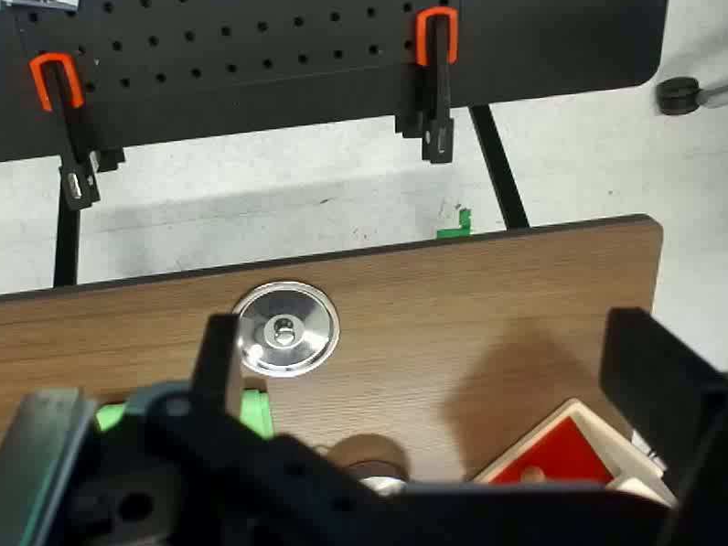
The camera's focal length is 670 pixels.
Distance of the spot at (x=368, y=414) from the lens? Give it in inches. 25.4 inches
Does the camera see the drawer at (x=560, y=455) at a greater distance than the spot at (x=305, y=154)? no
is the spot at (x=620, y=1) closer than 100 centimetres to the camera yes
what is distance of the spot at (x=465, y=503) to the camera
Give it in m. 0.094 metres
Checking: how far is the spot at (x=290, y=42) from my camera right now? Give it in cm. 46.5 centimetres
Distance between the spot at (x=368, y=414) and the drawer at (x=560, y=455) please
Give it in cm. 18.5 centimetres
